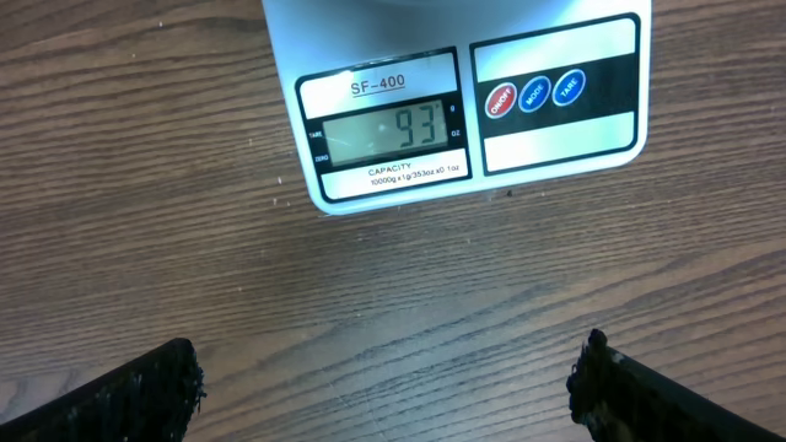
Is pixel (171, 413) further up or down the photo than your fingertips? down
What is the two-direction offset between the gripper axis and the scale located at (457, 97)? right 1.1 in / up 1.8 in
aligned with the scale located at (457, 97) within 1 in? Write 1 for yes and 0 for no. 0
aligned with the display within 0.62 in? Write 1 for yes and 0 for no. 0
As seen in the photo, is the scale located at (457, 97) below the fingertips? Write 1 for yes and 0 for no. 0
